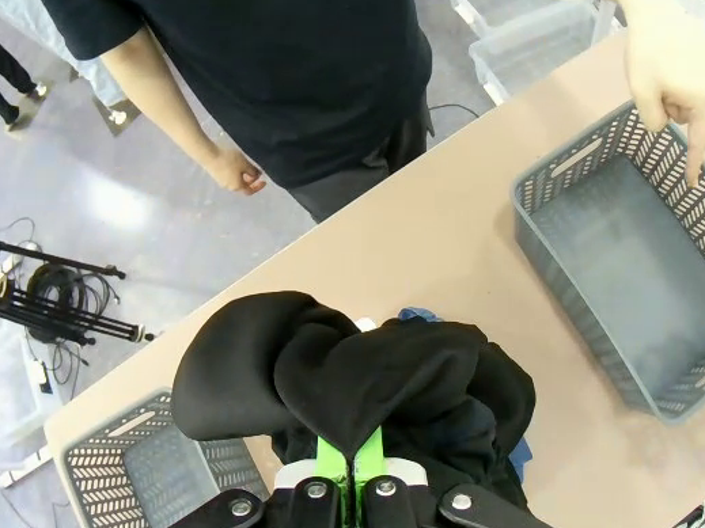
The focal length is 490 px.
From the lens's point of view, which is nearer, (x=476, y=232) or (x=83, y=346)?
(x=476, y=232)

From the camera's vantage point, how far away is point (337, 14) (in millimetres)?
482

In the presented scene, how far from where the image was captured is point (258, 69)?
51.3cm

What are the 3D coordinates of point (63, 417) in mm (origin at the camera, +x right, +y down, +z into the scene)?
(-483, 255, 694)

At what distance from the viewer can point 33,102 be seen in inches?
90.69

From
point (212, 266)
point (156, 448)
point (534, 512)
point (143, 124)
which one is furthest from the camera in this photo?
point (143, 124)

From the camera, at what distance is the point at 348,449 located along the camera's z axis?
120mm

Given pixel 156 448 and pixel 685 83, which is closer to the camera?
pixel 685 83

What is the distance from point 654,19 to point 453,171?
37.0 cm

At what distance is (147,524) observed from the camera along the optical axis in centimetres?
60.1

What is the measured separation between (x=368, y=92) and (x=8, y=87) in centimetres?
295.7

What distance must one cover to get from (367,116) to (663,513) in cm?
65.7

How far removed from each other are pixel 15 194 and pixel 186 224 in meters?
1.212

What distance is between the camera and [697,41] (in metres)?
0.276

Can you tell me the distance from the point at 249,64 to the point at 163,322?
1384 millimetres

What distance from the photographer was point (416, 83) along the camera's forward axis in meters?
0.700

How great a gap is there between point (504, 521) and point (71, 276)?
2.147m

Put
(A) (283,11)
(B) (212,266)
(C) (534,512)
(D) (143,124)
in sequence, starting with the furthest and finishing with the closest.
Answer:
(D) (143,124) → (B) (212,266) → (C) (534,512) → (A) (283,11)

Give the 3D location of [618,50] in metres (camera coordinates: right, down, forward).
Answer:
(0.409, -0.329, 0.628)

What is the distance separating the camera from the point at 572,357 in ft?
1.783

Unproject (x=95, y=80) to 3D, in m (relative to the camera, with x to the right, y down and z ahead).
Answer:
(-1.068, -0.778, 1.767)

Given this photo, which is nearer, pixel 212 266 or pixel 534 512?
pixel 534 512

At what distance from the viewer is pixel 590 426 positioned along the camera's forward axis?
516 mm
